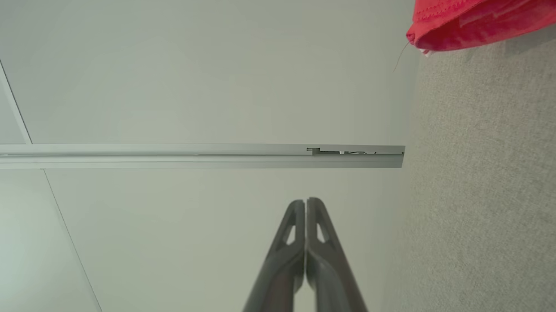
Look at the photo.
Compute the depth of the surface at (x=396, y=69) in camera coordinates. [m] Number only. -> 0.632
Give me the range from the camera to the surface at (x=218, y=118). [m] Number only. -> 0.730
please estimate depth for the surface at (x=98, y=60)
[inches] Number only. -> 28.3
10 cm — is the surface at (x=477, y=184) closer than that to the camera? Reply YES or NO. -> NO.
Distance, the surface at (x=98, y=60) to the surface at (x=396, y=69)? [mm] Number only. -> 707
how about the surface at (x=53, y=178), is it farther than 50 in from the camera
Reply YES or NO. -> NO.
